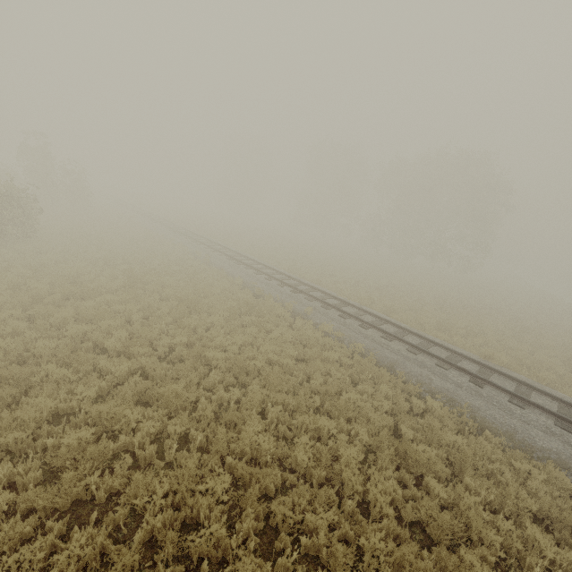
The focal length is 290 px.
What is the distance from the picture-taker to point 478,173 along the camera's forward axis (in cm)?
3490

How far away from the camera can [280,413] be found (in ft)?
24.7

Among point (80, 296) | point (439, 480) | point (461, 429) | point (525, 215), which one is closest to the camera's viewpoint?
point (439, 480)

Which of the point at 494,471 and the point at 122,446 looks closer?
the point at 122,446

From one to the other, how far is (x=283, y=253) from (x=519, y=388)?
75.4ft

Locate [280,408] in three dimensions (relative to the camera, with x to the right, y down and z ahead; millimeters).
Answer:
(-151, 3330, 7796)

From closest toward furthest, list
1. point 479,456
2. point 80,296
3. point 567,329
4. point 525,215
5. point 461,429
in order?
1. point 479,456
2. point 461,429
3. point 80,296
4. point 567,329
5. point 525,215

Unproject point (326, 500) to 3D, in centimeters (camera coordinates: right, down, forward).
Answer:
(79, 425, 568)

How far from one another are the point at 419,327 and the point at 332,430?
11680 mm

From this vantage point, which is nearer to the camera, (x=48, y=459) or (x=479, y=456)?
(x=48, y=459)

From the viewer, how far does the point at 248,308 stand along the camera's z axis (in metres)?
13.9

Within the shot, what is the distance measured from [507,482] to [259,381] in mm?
6724

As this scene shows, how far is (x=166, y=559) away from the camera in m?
4.46

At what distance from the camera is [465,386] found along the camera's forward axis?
10358 mm

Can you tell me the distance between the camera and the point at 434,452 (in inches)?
278

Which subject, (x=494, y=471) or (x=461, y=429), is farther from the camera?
(x=461, y=429)

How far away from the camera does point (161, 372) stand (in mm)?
8271

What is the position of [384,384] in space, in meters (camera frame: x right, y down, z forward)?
(3.25, 3.25, 9.48)

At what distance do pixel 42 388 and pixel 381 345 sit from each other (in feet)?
37.7

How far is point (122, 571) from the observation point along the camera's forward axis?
152 inches

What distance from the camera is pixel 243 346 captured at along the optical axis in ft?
34.9
